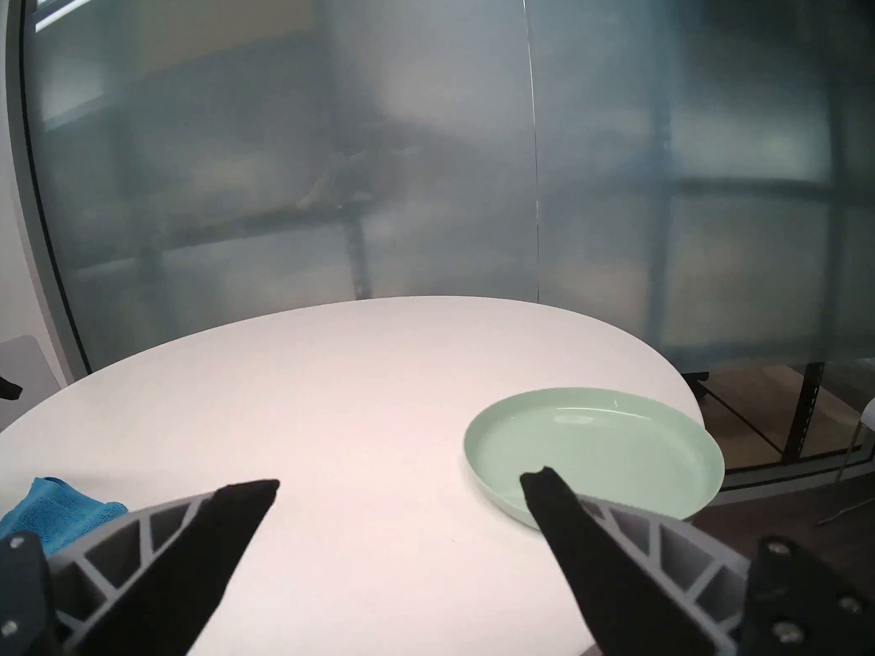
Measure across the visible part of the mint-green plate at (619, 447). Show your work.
True size ≈ 18.1 cm
Edges: (468, 462), (718, 447)
Size in the image = √((718 - 468)² + (462 - 447)²) = 250 px
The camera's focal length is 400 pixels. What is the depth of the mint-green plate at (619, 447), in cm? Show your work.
Depth = focal length · true size / size in the image = 400 · 18.1 / 250 = 29.0 cm
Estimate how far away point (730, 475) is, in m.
1.19
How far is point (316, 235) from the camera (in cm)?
99.9
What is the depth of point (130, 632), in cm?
5.9
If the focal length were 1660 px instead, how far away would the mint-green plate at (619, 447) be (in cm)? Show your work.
Depth = focal length · true size / size in the image = 1660 · 18.1 / 250 = 120.2 cm
